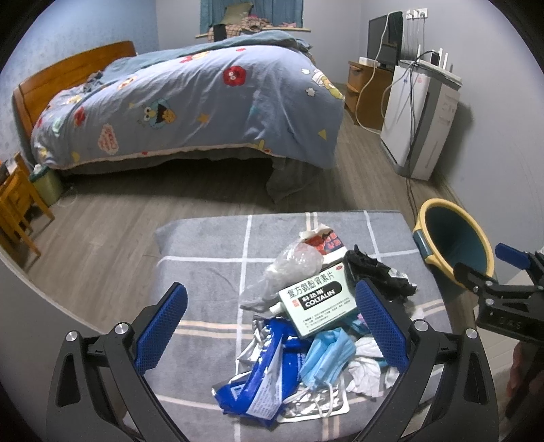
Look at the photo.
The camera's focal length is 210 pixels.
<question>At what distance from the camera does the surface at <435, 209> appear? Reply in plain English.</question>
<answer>The camera is separated from the surface at <435, 209> by 42.5 cm.</answer>
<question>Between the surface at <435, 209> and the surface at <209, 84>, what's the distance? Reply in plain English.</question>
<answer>Between the surface at <435, 209> and the surface at <209, 84>, the distance is 76.3 cm.</answer>
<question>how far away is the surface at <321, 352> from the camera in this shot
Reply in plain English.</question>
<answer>The surface at <321, 352> is at a depth of 22.9 cm.</answer>
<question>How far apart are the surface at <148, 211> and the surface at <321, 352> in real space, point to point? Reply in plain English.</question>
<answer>The 3D distance between the surface at <148, 211> and the surface at <321, 352> comes to 81.3 cm.</answer>
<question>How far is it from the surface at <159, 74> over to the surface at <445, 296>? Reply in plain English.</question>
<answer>The direct distance between the surface at <159, 74> and the surface at <445, 296> works out to 112.6 cm.</answer>
